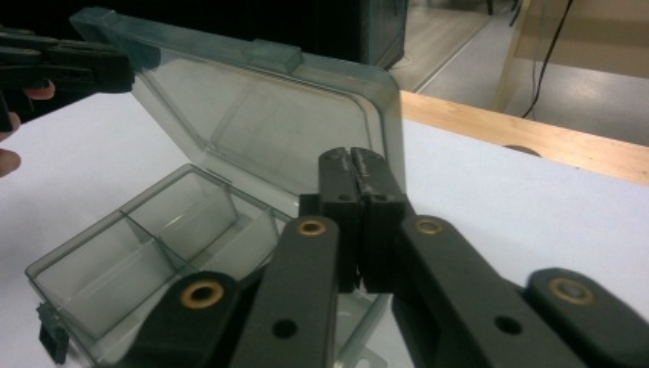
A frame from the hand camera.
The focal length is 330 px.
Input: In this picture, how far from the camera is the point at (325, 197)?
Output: Depth: 85 mm.
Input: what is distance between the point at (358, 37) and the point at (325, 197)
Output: It's about 1544 mm.
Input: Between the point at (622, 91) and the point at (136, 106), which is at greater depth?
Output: The point at (622, 91) is farther.
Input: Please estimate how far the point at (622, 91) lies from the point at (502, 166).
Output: They're about 2017 mm apart.
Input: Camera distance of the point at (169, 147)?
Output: I'd say 374 mm.
